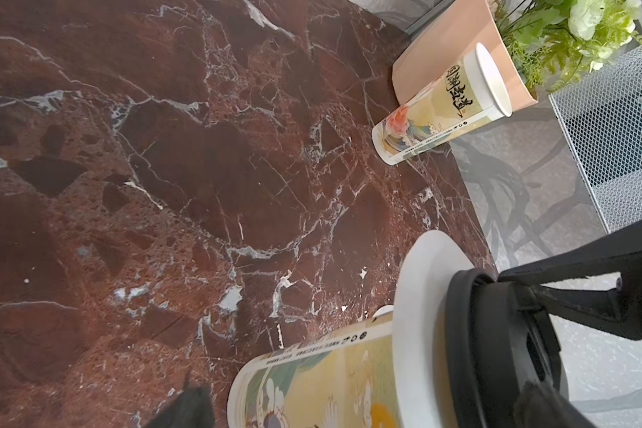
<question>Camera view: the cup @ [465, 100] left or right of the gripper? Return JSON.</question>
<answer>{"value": "right"}</answer>
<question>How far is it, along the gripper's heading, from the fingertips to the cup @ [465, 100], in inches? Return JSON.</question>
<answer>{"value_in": 13.8}</answer>
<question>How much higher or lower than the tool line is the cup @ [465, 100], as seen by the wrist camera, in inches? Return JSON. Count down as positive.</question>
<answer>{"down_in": -0.4}</answer>
